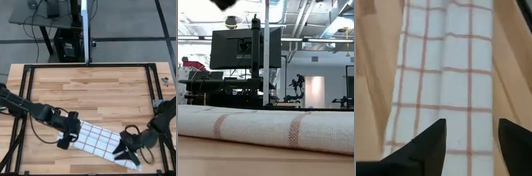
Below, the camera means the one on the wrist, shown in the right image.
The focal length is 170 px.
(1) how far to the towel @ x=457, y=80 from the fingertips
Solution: Approximately 208 mm.
